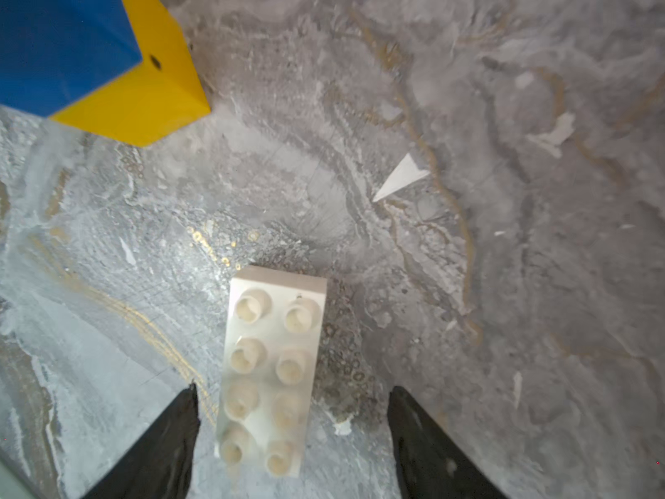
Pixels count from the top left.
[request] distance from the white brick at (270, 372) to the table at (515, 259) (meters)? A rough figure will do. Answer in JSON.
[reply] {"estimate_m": 0.09}
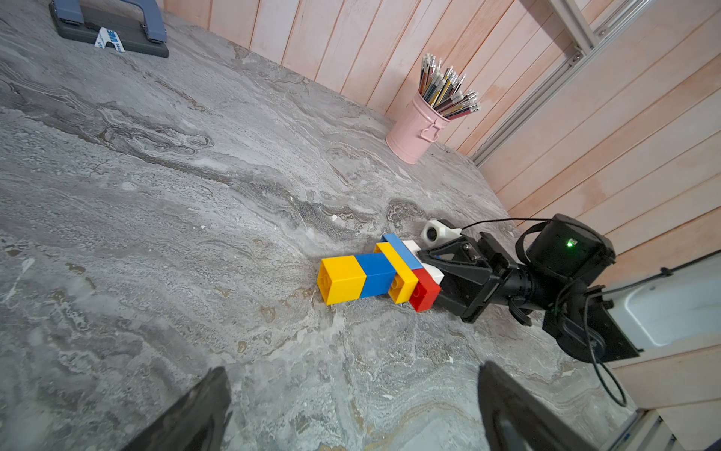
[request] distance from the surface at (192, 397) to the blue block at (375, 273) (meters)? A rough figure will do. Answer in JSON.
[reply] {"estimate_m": 0.19}
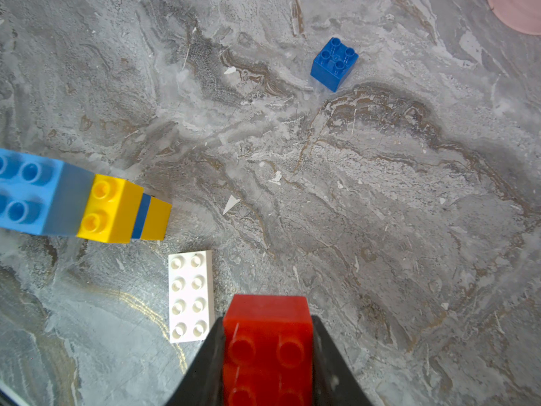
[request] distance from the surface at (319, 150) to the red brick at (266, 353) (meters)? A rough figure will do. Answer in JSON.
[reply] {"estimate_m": 0.18}
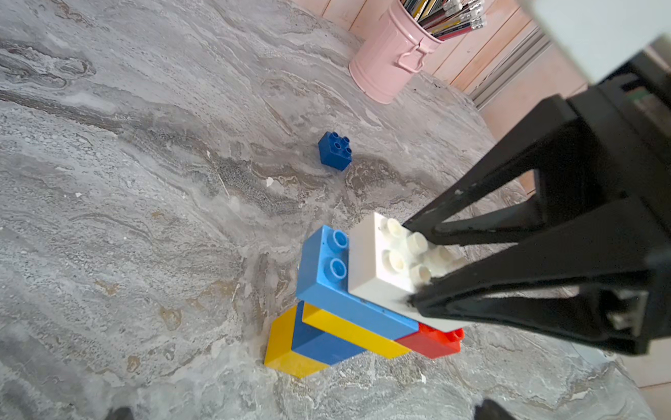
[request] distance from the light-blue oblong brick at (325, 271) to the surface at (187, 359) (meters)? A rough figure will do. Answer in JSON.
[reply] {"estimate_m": 0.12}
